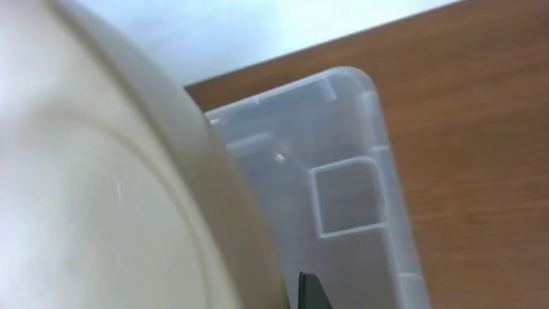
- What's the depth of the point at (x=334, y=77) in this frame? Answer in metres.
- 0.273 m or so.
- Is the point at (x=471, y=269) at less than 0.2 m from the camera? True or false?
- False
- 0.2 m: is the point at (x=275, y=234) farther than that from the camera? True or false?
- True
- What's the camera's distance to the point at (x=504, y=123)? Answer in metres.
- About 0.334 m.
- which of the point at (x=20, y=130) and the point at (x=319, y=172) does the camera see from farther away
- The point at (x=319, y=172) lies farther out.
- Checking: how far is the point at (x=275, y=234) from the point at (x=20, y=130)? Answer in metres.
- They're about 0.282 m apart.
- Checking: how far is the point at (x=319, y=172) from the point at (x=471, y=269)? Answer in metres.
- The distance is about 0.166 m.
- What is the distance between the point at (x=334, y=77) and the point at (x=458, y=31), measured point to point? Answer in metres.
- Looks like 0.208 m.
